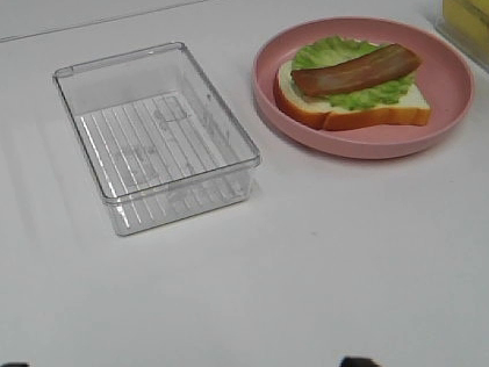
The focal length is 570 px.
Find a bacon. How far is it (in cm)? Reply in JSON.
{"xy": [389, 63], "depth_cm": 56.0}
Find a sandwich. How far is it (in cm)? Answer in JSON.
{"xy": [340, 84], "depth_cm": 54.5}
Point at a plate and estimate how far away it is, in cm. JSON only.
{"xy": [444, 78], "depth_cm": 57.4}
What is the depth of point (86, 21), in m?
0.698
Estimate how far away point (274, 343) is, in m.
0.406
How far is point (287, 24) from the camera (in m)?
0.681
